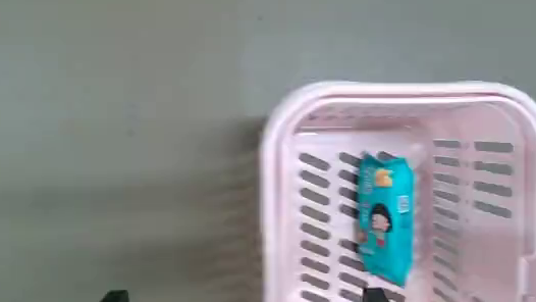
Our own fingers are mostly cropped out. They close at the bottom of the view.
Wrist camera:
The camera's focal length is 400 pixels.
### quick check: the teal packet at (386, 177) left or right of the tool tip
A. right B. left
A

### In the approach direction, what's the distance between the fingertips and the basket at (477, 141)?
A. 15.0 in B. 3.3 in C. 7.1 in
C

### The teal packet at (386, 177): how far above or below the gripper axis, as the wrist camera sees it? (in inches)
0.3 in up

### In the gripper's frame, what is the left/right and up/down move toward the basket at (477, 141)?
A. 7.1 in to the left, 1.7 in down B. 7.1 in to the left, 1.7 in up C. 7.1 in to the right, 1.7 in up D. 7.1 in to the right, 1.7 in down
C

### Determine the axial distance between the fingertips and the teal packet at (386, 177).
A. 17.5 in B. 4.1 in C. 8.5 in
C

